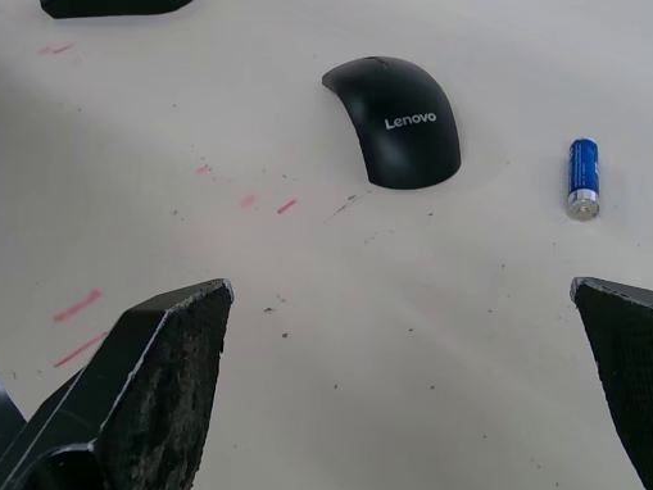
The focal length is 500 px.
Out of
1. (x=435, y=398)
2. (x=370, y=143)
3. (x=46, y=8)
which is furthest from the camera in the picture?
(x=46, y=8)

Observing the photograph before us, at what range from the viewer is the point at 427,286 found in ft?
0.688

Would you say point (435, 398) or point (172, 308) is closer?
point (172, 308)

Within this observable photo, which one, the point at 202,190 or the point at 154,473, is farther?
the point at 202,190

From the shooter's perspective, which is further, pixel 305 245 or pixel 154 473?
pixel 305 245

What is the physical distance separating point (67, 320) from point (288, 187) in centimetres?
11.3

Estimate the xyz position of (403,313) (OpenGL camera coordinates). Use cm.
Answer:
(3.1, -2.8, -20.1)

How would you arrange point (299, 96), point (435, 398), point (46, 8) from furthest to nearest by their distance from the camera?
point (46, 8)
point (299, 96)
point (435, 398)

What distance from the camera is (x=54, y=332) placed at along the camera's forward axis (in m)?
0.207

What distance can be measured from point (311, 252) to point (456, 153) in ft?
0.296

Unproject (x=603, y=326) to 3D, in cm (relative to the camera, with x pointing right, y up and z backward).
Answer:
(5.1, -1.5, -8.9)

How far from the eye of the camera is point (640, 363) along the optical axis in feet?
0.249

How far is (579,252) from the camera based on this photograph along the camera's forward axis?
0.216 meters

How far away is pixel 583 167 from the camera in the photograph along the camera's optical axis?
0.236m

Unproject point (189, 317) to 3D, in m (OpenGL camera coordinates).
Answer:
(-0.021, -0.011, -0.079)

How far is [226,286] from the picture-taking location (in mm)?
105

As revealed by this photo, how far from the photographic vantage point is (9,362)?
7.85 inches

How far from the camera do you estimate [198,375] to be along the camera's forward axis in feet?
0.271

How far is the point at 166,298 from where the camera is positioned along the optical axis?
8.2cm

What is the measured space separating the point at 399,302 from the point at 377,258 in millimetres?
25

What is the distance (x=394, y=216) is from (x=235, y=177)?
83 mm

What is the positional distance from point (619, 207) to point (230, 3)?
1.039 ft

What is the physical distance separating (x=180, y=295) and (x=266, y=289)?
129 millimetres
